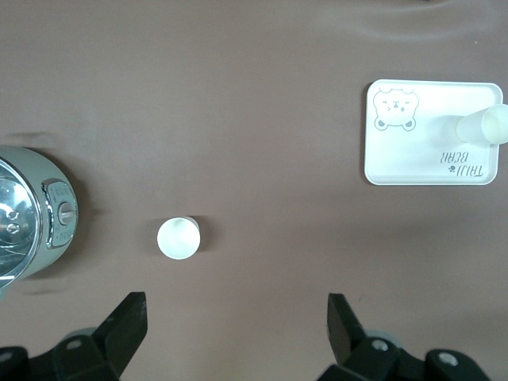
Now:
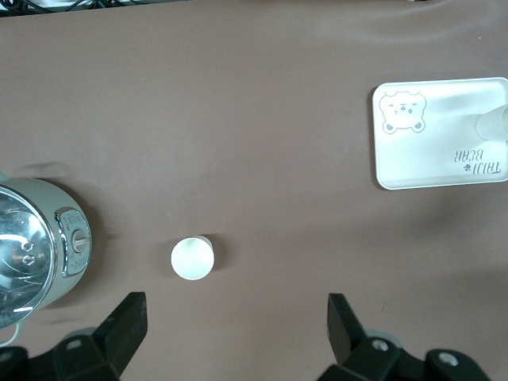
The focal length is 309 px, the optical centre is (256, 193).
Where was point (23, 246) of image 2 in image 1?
[8, 214]
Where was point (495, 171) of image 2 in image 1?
[478, 174]
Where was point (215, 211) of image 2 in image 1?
[204, 193]
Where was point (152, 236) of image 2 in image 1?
[140, 214]
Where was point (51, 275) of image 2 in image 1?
[35, 245]
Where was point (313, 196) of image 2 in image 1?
[302, 185]
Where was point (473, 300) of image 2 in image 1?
[445, 295]
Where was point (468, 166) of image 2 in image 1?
[453, 167]
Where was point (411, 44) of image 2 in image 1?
[409, 42]
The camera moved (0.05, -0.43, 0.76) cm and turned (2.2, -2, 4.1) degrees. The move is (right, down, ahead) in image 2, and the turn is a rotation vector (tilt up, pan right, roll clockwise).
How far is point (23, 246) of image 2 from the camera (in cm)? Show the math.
In image 1: (8, 214)
Lens distortion: small
With the camera's turn undone = (8, 214) rotated by (-2.2, 2, -4.1) degrees = (27, 242)
Disparity in x = 27 - 23 = 4 px, too small to triangulate
Estimated depth ~ 52.6 cm
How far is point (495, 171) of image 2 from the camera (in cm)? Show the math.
In image 1: (478, 174)
Lens distortion: small
With the camera's turn undone = (478, 174) rotated by (-2.2, 2, -4.1) degrees = (493, 169)
Disparity in x = 493 - 495 = -2 px, too small to triangulate
Estimated depth ~ 66.0 cm
